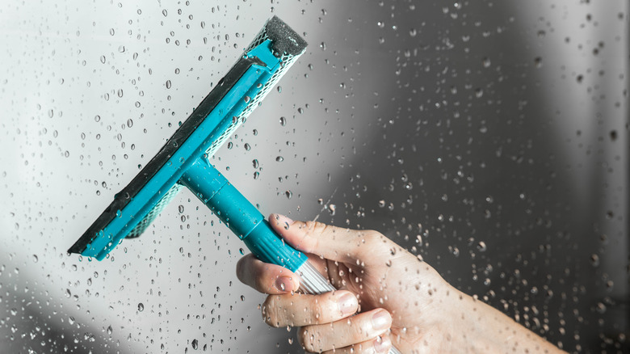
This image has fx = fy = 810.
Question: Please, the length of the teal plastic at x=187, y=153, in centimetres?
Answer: 17.6cm

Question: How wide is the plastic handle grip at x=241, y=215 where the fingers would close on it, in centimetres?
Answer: 2.1cm

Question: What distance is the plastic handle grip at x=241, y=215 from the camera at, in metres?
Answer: 0.526m

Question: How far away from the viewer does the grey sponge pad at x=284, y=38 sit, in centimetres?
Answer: 50.7cm

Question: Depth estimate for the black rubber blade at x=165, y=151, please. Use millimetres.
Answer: 533mm

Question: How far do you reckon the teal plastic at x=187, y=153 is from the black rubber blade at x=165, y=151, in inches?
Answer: 0.7in

